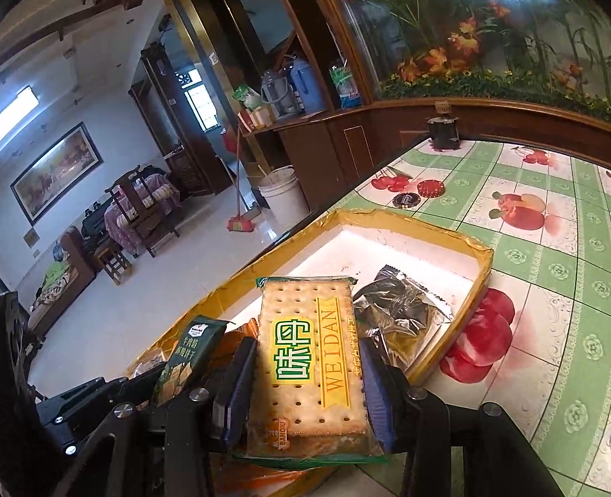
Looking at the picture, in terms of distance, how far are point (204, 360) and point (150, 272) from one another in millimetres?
2764

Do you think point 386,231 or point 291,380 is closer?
point 291,380

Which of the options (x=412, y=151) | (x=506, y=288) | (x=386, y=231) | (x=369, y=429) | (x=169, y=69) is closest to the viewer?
(x=369, y=429)

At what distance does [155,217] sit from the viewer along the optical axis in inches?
111.35

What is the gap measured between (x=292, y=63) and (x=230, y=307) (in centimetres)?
161.1

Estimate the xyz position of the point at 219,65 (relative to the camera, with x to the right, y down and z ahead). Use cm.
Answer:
(-64.1, -140.5, 158.7)

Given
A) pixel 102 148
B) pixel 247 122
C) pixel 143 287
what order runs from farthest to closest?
1. pixel 102 148
2. pixel 143 287
3. pixel 247 122

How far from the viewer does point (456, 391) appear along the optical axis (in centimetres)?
13.3

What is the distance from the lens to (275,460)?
0.247 ft

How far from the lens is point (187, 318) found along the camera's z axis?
0.233 m

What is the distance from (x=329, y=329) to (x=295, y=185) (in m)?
1.799

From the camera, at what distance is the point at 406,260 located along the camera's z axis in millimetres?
238

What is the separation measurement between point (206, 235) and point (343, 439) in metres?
2.652

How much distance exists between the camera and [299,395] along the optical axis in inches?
3.71

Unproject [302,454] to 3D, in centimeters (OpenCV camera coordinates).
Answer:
(-0.1, 7.6, 7.7)

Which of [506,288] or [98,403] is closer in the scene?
[98,403]

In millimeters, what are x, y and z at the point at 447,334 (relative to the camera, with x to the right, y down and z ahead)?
(78, 45, 125)

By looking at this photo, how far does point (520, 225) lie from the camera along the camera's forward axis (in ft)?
0.719

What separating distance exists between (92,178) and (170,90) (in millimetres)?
2220

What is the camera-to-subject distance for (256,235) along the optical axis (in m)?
2.115

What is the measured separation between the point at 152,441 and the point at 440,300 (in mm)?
182

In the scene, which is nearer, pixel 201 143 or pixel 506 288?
pixel 506 288

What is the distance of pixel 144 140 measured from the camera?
3.898 m
